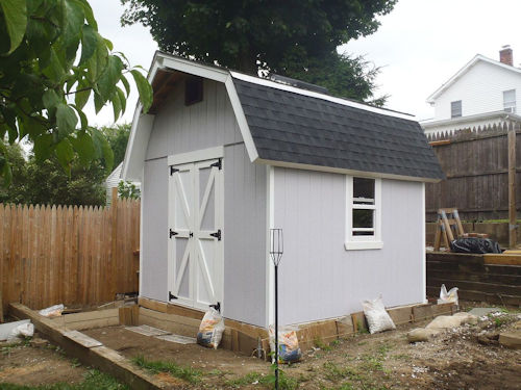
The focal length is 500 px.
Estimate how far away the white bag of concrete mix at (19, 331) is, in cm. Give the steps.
Edge pixels: (10, 333), (34, 330)
True size ≈ 34.6 cm
Size in the image = sqrt((34 - 10)^2 + (333 - 330)^2) = 24 px
Distance from the camera = focal length * true size / size in the image = 500 * 34.6 / 24 = 720.8 cm
